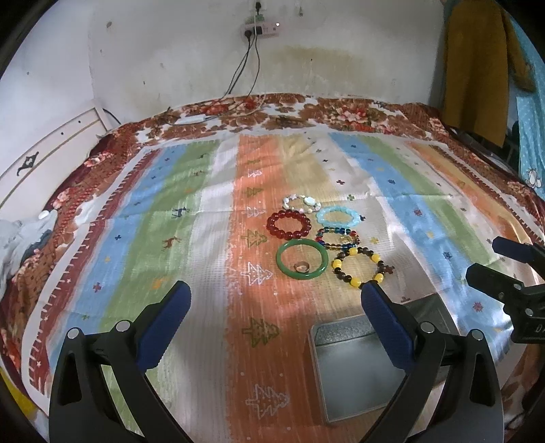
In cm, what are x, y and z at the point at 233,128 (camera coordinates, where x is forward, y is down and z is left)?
(74.8, -37.6, 16.9)

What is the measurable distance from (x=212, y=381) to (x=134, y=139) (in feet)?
3.174

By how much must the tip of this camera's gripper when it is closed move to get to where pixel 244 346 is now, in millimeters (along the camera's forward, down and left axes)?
(66, 96, 34)

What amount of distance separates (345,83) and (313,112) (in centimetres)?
33.6

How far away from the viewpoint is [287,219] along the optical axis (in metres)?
0.358

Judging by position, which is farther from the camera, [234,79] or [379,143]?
[234,79]

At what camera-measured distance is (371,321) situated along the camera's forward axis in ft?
0.302

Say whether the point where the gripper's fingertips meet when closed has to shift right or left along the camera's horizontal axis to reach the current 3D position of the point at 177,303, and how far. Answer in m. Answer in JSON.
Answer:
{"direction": "left", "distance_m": 0.049}

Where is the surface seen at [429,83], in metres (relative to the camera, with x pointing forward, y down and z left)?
(0.836, -0.913, -0.986)

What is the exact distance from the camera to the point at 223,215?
14.45 inches

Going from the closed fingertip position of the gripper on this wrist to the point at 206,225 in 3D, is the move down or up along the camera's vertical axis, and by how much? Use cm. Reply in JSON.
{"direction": "up", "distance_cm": 3.4}

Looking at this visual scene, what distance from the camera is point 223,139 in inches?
25.77

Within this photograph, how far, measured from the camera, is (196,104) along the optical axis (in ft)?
2.896

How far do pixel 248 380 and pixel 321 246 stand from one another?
209 millimetres

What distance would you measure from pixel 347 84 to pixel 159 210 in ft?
3.571

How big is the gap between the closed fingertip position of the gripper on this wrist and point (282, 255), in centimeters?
17.2

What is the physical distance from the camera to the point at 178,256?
0.966 feet

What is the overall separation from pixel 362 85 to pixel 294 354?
123.5 cm

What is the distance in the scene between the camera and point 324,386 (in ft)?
0.532

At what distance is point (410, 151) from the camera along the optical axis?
622 millimetres

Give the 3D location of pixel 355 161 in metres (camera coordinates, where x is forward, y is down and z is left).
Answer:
(0.518, -0.172, -0.214)

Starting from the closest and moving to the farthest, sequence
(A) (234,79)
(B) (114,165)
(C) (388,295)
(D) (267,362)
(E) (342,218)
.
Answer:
(D) (267,362) → (C) (388,295) → (E) (342,218) → (B) (114,165) → (A) (234,79)

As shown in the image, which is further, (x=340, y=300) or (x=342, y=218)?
(x=342, y=218)

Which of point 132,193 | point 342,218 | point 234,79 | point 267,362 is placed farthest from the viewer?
point 234,79

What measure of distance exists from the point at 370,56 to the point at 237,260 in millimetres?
1216

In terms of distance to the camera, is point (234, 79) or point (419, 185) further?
point (234, 79)

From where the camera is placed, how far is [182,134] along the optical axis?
0.736 m
